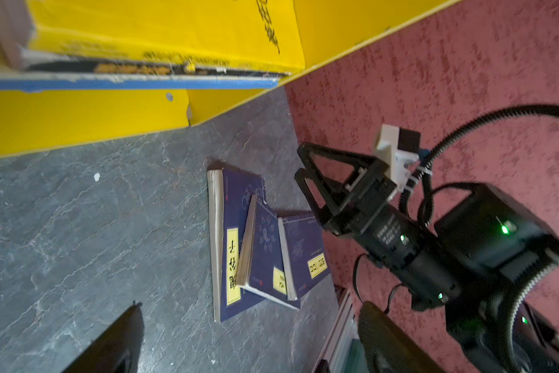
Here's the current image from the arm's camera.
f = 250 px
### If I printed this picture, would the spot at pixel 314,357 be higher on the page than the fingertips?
no

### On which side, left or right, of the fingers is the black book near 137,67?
left

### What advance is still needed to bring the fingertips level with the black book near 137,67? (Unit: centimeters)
7 cm

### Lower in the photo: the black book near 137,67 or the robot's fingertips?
the robot's fingertips

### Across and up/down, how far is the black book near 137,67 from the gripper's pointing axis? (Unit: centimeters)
5 cm left and 8 cm up

